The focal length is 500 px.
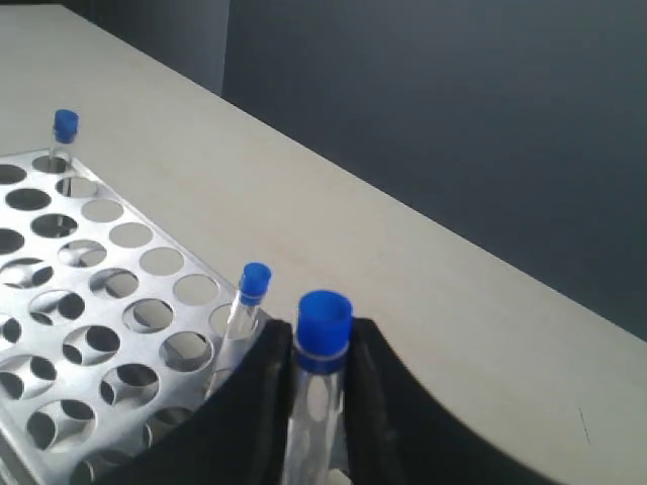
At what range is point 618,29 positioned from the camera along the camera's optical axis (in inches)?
23.27

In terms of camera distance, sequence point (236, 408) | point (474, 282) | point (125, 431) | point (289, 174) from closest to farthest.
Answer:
point (236, 408) < point (125, 431) < point (474, 282) < point (289, 174)

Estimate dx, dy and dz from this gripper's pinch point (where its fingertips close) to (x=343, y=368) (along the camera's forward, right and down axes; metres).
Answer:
(-0.011, 0.005, 0.000)

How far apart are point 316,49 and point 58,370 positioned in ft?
2.65

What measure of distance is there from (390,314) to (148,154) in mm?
285

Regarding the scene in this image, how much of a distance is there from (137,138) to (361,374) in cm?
47.7

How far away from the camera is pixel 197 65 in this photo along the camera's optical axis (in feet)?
3.80

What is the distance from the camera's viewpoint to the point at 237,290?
238mm

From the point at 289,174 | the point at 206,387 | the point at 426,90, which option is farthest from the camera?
the point at 426,90

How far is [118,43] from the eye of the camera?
2.387 ft

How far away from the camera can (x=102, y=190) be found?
281 mm

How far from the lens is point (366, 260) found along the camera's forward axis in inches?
16.95

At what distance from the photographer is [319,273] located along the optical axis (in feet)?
1.32

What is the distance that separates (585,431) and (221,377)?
0.856 feet

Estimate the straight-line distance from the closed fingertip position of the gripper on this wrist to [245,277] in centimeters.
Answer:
9.3

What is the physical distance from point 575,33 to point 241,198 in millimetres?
468

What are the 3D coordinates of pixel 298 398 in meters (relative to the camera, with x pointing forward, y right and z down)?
(0.113, -0.005, 0.040)

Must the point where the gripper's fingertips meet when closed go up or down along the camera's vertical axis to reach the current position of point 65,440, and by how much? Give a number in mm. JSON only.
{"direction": "down", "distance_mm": 41}

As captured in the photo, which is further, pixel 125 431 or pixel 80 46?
pixel 80 46

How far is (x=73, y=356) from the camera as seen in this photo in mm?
200

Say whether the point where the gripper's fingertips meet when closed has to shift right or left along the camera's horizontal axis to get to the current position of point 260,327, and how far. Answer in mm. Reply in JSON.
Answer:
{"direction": "left", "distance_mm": 27}

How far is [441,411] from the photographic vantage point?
0.08 m

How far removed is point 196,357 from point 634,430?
308mm

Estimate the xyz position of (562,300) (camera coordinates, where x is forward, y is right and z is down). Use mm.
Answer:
(446, 214, 70)

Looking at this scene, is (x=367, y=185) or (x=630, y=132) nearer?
(x=367, y=185)

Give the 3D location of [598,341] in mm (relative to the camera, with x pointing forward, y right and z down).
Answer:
(411, 226, 98)

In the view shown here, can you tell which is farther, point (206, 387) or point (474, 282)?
point (474, 282)
